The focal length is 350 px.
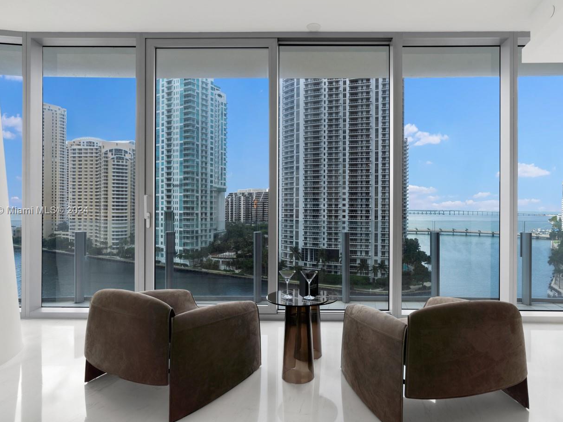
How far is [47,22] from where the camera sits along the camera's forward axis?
12.2 ft

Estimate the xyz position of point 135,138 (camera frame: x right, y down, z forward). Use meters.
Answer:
(-1.58, -0.80, 3.98)

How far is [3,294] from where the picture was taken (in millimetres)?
3003

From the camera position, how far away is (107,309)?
7.67 feet

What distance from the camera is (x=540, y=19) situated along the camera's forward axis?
2906 millimetres

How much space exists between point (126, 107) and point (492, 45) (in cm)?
417

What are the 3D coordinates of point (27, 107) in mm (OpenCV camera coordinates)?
(-2707, -1111, 4005)

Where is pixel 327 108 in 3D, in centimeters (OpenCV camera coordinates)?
(53, -115, 385)

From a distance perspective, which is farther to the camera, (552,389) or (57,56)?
(57,56)

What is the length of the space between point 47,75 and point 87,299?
255 cm

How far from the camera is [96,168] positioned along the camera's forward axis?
412 centimetres

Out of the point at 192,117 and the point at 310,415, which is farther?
the point at 192,117

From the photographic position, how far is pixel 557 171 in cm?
364

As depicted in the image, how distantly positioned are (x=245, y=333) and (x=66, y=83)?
357 cm

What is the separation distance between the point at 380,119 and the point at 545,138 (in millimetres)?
1871

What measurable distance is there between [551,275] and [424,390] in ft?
9.76

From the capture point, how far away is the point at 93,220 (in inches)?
162

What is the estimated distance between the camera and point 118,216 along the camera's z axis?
4070 millimetres

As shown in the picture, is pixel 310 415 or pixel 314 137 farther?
pixel 314 137

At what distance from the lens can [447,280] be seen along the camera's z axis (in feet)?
12.4

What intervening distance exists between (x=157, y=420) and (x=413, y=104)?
12.0 ft
